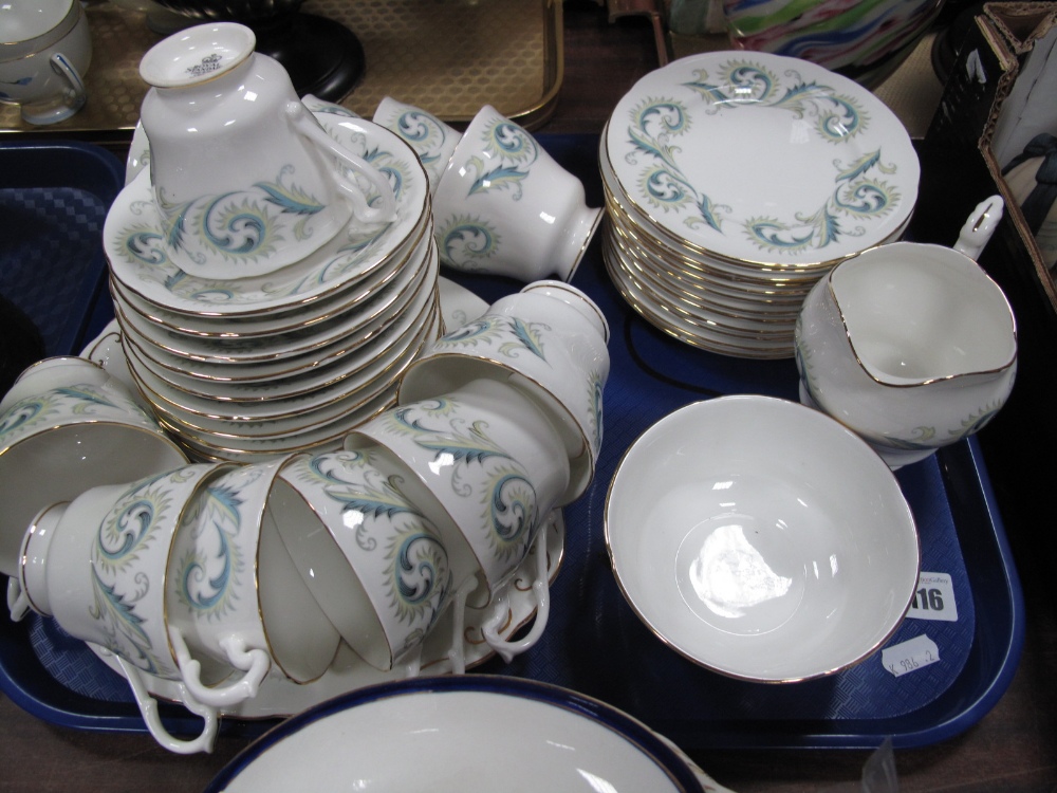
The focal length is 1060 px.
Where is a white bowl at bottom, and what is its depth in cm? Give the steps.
Pixel: (761, 538)
Edge pixels: (617, 471), (905, 608)
Size in pixels = sqrt((905 - 617)**2 + (608 - 471)**2) = 319 px
Real size ~ 13.5 cm
Depth = focal length * real size / size in pixels = 1060 * 13.5 / 319 = 44.9 cm
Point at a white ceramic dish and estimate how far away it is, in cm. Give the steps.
Pixel: (284, 283)
Edge pixels: (116, 277), (427, 198)
Size in pixels = sqrt((427 - 116)**2 + (277 - 198)**2) = 321 px
Real size ~ 12.4 cm
Depth = focal length * real size / size in pixels = 1060 * 12.4 / 321 = 40.9 cm
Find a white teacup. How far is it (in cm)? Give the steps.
Pixel: (118, 582)
Edge pixels: (93, 489), (165, 747)
Size in pixels = sqrt((165 - 93)**2 + (747 - 489)**2) = 268 px
Real size ~ 9.2 cm
Depth = focal length * real size / size in pixels = 1060 * 9.2 / 268 = 36.4 cm
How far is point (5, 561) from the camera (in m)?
0.421
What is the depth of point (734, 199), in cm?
50.1
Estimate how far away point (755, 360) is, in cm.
51.7
